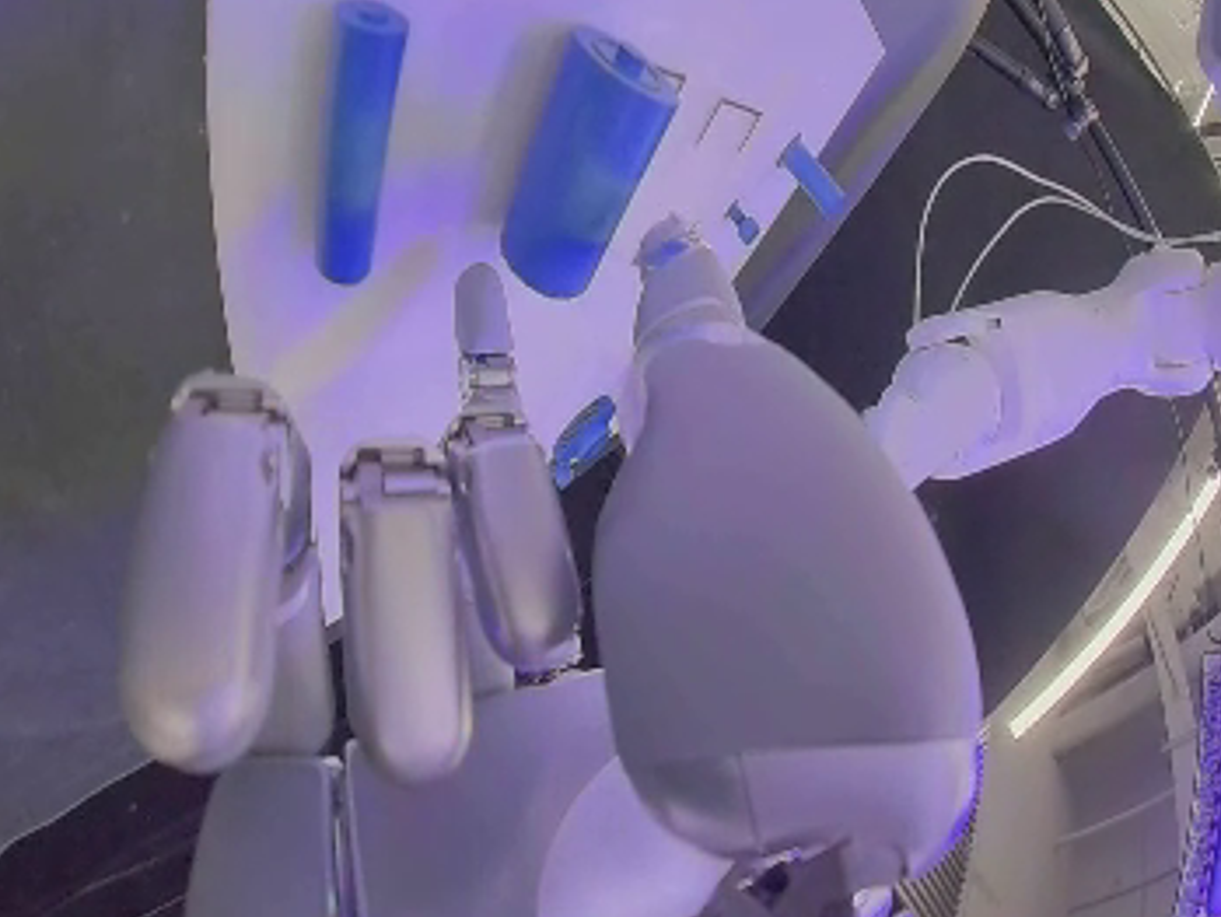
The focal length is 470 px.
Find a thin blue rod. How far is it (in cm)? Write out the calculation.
Position in the image: (362, 134)
Edge pixels: (345, 285), (373, 0)
Size in the image = √((373 - 345)² + (285 - 0)²) = 286 px
True size ≈ 5.1 cm
Distance = focal length · true size / size in the image = 470 · 5.1 / 286 = 8.4 cm
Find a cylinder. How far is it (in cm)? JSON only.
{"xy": [603, 155], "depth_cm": 11.2}
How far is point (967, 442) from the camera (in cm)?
29.8
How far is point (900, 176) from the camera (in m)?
0.616
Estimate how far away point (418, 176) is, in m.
0.113
